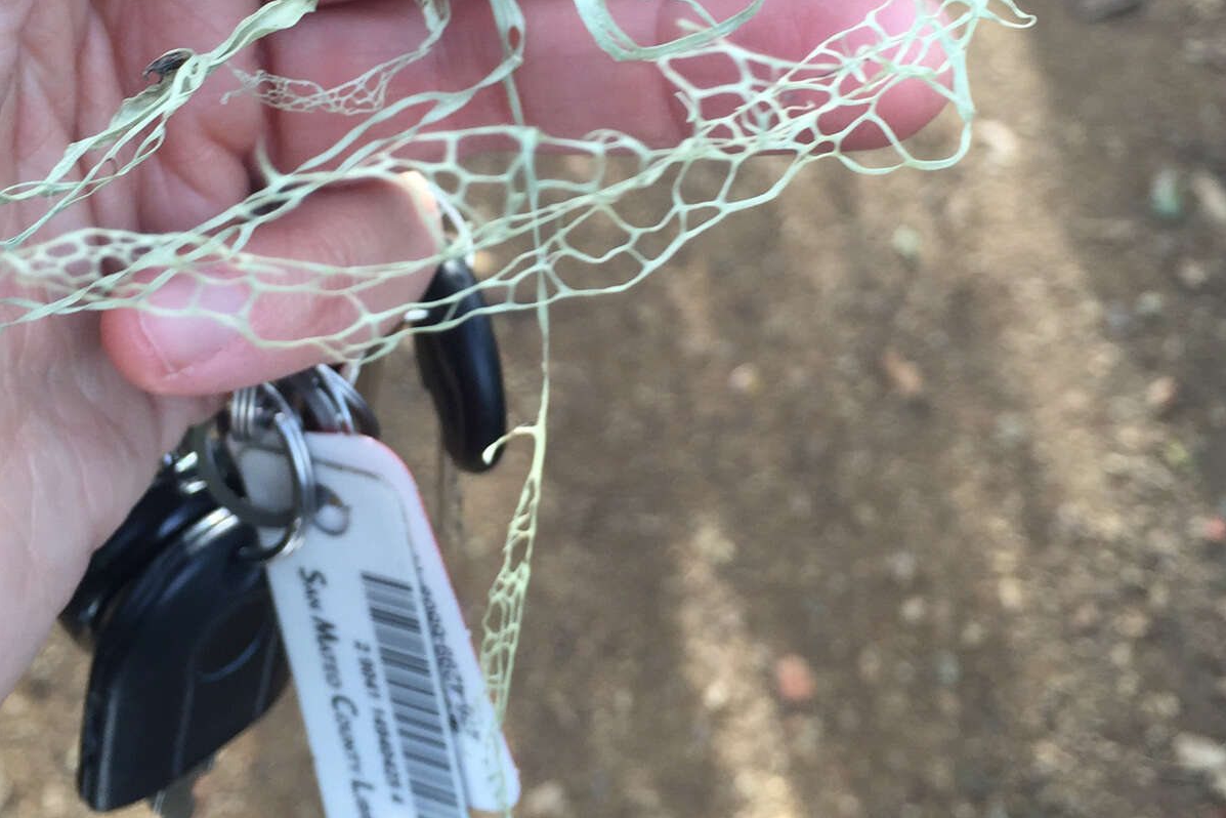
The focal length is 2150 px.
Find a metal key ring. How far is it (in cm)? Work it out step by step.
Pixel: (257, 430)
Endpoints: (245, 387), (280, 556)
Apparent size = sqrt((280 - 245)**2 + (556 - 387)**2) = 173 px
Physical size ~ 2.0 cm
Distance = focal length * physical size / apparent size = 2150 * 2.0 / 173 = 24.9 cm
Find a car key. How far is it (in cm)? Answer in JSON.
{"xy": [173, 656], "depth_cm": 25.3}
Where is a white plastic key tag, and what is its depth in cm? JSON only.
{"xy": [383, 672], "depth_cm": 25.3}
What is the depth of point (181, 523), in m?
0.26
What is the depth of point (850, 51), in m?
0.25
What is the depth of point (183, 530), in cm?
25.6
